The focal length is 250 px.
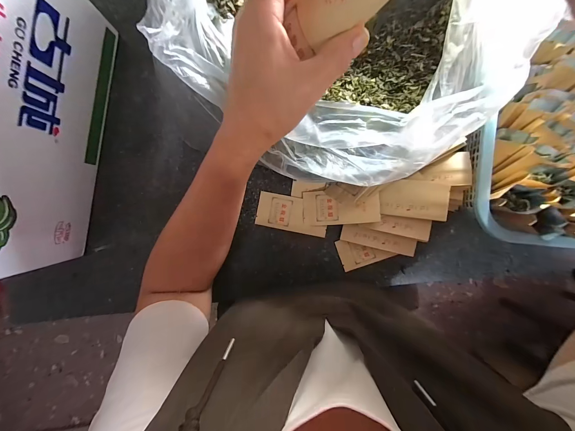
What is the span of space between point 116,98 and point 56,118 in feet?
0.312

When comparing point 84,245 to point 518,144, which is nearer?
point 518,144

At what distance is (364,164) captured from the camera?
0.245 m

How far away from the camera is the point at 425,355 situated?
0.224 meters

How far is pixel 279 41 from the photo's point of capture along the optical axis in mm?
162

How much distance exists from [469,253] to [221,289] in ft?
1.297

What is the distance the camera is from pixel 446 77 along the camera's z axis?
243 mm

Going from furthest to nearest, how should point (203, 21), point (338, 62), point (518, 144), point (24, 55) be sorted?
point (518, 144) → point (24, 55) → point (203, 21) → point (338, 62)

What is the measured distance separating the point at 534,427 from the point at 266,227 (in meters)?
0.320

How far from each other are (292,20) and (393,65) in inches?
5.94

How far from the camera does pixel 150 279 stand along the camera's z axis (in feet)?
0.937

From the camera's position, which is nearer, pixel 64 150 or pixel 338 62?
pixel 338 62

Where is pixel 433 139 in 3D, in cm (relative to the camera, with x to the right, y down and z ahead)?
(13.6, -7.1, 23.1)

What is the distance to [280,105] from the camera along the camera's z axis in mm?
174

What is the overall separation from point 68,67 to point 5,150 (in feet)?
0.418

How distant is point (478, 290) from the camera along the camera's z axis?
1.186 meters

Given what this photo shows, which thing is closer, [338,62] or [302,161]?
[338,62]

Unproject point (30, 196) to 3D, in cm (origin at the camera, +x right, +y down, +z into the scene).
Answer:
(-29.6, -2.2, 28.6)

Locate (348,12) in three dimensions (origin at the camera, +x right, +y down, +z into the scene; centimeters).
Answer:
(3.9, -13.1, 16.0)

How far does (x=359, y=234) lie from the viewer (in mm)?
381

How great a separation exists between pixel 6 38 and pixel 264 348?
387mm

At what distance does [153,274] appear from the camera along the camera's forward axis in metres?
0.283

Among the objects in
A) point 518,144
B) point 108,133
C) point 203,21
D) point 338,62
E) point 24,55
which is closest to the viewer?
point 338,62
